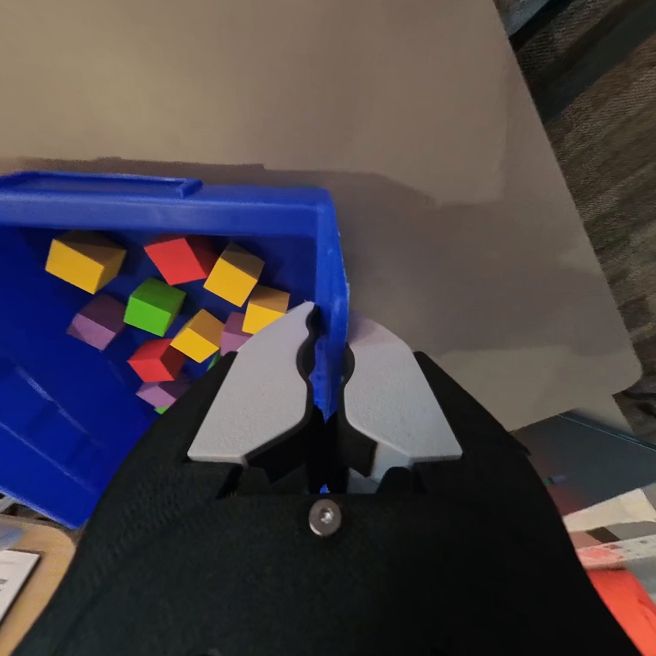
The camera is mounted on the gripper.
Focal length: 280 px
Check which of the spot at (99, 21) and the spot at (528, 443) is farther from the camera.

The spot at (528, 443).

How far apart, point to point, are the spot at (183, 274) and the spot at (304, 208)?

0.092 m.

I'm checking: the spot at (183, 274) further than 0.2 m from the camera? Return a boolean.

False

